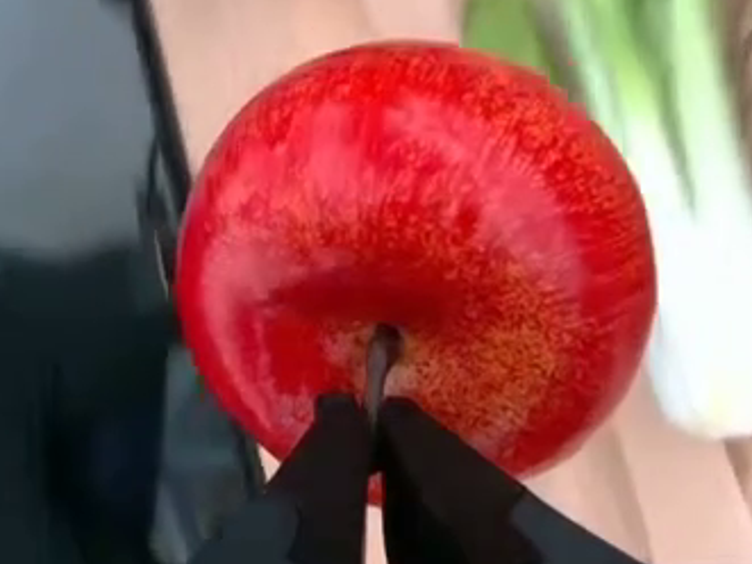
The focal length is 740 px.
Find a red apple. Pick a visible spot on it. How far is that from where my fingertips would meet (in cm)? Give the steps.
Where the fingertips would meet: at (378, 423), depth ~ 10.9 cm
Red apple: at (414, 255), depth ~ 11.3 cm
Ahead = object depth - fingertip depth = 11.3 - 10.9 = 0.4 cm
Right of the fingertips ~ 0.6 cm
Down from the fingertips ~ -2.5 cm
Distance = sqrt(ahead**2 + right**2 + down**2) = sqrt(0.4**2 + 0.6**2 + (-2.5)**2) = 2.6 cm
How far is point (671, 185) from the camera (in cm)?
30.6
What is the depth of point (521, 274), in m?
0.112
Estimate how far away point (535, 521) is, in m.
0.067
